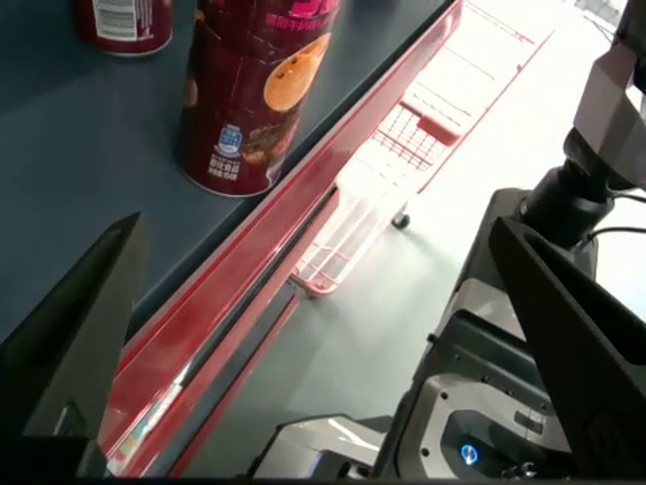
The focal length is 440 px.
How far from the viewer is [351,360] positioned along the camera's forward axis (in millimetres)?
1347

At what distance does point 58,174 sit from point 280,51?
0.141 meters

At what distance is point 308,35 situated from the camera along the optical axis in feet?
0.631

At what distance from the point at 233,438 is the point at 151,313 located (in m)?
1.016

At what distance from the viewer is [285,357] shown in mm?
1282

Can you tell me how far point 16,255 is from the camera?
199 millimetres

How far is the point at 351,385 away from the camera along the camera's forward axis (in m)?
1.321

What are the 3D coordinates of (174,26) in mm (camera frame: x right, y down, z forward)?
(-118, -170, 336)

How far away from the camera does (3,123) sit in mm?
235

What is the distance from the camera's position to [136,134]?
26.6 centimetres

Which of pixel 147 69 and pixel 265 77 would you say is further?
pixel 147 69

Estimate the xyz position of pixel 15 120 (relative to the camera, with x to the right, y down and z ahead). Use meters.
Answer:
(-0.179, -0.071, 0.239)

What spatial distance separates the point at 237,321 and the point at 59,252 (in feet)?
1.564

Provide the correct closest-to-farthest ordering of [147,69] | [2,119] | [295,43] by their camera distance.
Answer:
[295,43] < [2,119] < [147,69]

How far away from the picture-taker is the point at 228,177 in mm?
247

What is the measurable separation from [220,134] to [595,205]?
0.420m

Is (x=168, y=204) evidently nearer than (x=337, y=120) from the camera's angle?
Yes

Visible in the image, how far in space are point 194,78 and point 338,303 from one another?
125.8 cm

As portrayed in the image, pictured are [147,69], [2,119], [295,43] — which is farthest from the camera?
[147,69]

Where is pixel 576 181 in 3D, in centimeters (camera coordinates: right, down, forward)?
(26.2, -6.3, 47.3)

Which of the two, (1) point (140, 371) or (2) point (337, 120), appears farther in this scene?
(2) point (337, 120)

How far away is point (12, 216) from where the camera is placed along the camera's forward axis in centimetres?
20.8

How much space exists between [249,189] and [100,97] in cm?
11.8
